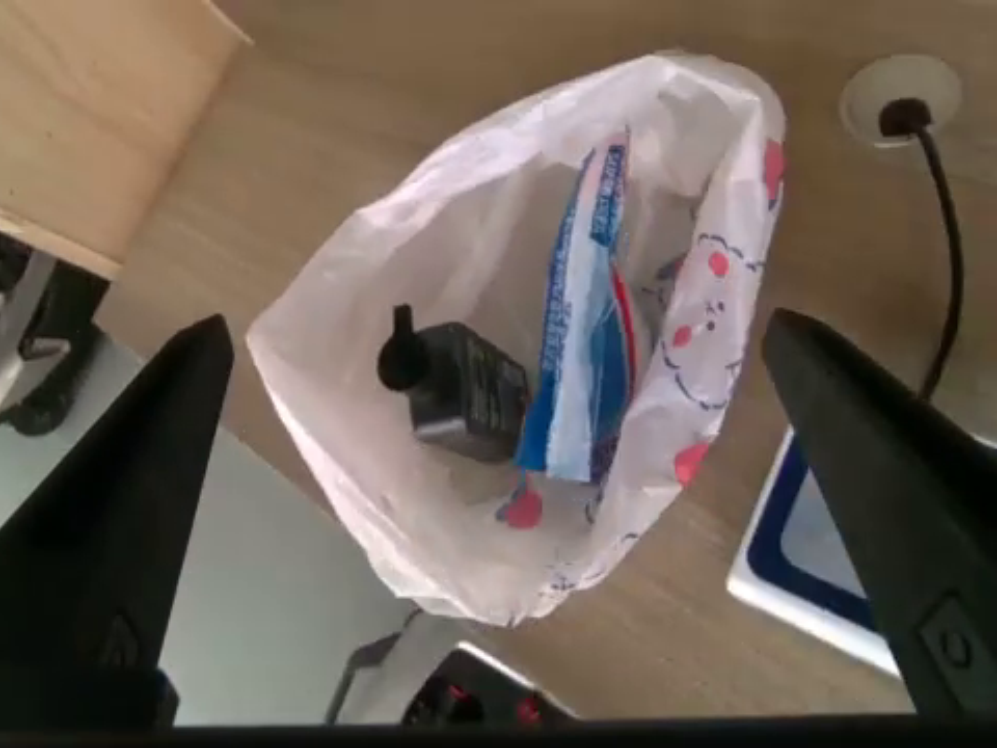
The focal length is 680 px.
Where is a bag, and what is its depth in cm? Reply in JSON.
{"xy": [487, 539], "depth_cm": 39.5}
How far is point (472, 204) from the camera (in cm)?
44.1
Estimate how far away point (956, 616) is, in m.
0.074
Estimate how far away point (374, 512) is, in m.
0.375
